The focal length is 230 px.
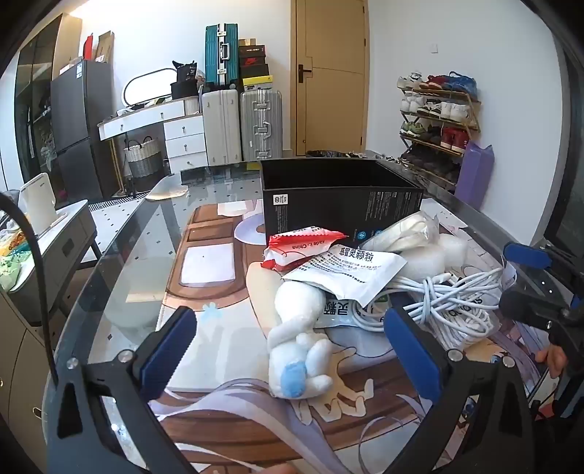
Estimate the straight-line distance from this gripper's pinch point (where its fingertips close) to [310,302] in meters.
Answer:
0.023

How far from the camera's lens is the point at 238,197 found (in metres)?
0.367

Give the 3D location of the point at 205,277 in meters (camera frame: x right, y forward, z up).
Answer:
(-0.083, 0.204, -0.034)

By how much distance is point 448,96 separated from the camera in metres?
1.006

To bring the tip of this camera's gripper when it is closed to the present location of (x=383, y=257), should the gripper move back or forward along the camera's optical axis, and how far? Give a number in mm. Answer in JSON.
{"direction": "forward", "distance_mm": 28}

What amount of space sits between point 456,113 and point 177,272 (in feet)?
5.360

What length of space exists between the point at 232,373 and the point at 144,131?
7.953 feet

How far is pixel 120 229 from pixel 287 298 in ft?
1.037

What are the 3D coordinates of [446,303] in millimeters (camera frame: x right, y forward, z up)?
(106, 122, -41)

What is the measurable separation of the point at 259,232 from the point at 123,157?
2.230 meters

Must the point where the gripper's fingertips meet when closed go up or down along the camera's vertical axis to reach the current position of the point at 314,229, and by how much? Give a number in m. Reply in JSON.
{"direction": "up", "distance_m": 0.046}

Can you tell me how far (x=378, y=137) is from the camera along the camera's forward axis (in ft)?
7.276

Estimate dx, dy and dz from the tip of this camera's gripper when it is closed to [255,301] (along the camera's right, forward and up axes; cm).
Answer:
(-3.0, 5.2, -1.5)

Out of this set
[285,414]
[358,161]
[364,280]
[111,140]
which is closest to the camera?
[285,414]

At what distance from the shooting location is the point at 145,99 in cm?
148.1

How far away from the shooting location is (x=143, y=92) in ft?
4.693

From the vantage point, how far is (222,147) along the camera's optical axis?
5.526ft

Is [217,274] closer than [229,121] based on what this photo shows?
Yes

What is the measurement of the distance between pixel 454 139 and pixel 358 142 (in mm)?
1497

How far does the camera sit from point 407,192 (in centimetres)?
21.0

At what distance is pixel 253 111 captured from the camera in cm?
156.5

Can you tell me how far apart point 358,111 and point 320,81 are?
1.907 ft

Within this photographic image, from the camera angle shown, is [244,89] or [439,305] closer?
[439,305]

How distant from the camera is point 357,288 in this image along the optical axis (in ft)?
0.455

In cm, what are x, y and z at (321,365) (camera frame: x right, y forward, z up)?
(1.7, 10.9, -6.7)

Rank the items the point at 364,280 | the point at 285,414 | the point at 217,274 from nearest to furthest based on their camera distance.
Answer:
the point at 285,414, the point at 364,280, the point at 217,274
